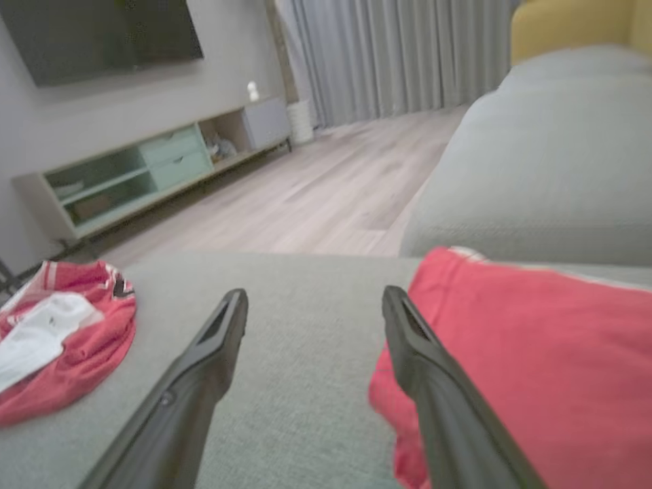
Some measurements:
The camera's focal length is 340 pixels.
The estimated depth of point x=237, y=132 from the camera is 2.70 m.
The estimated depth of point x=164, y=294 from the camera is 0.39 m.
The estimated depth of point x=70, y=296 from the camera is 0.34 m.
